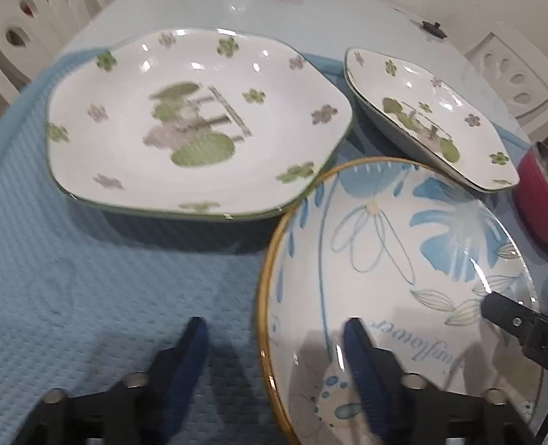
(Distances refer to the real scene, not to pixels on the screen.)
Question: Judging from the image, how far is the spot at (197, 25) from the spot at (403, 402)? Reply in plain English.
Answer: Best guess: 391 millimetres.

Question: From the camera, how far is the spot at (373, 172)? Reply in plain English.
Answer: 164 millimetres from the camera.

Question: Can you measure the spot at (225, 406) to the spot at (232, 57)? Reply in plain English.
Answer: Roughly 240 millimetres in a straight line.

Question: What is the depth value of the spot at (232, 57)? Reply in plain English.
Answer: That's 214 millimetres.

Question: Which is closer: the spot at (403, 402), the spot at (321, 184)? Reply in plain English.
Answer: The spot at (403, 402) is closer.

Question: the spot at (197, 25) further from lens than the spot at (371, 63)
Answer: yes

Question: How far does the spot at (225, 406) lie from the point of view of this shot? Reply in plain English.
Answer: 108 millimetres, roughly.

